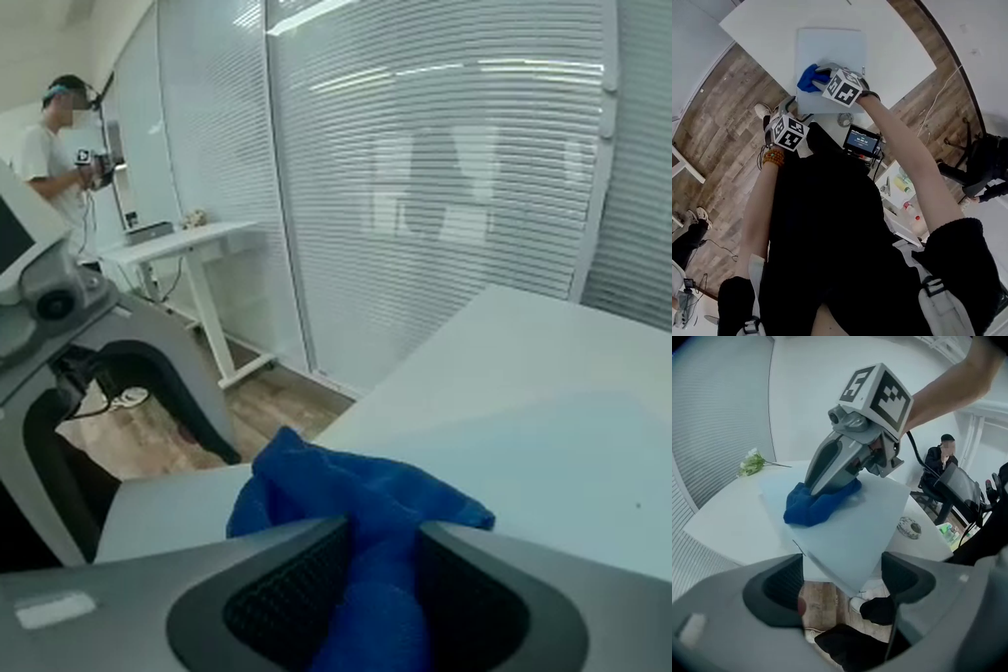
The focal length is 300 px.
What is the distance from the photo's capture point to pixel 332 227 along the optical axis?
1127 mm

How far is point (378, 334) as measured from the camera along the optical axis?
1.193 meters

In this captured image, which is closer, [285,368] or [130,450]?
[130,450]

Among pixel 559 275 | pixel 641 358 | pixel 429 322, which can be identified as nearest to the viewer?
pixel 641 358

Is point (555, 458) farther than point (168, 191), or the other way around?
point (168, 191)

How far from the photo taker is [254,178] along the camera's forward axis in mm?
1323

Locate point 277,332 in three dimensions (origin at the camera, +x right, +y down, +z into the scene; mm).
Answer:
(-333, -19, 1716)

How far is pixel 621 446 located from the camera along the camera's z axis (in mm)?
159

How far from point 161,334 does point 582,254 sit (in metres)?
0.808

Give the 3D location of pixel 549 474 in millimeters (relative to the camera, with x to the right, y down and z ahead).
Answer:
(147, 95, 158)

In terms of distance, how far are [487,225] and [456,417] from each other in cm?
69.8

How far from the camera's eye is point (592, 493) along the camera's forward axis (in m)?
0.136

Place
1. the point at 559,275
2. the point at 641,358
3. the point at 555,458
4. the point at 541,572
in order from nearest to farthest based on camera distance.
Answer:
1. the point at 541,572
2. the point at 555,458
3. the point at 641,358
4. the point at 559,275

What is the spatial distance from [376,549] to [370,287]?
3.511ft

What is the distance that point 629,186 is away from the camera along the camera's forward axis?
436mm

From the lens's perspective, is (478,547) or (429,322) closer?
(478,547)

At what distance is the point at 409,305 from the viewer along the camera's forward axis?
1.025 metres

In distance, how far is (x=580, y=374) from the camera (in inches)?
9.63

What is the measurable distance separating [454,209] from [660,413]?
74.1 cm

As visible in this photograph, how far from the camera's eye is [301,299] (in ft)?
4.712

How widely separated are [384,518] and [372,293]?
1.061 m

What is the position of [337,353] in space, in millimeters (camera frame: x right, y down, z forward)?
(3, 80, 1434)

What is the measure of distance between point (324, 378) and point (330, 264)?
0.622 m
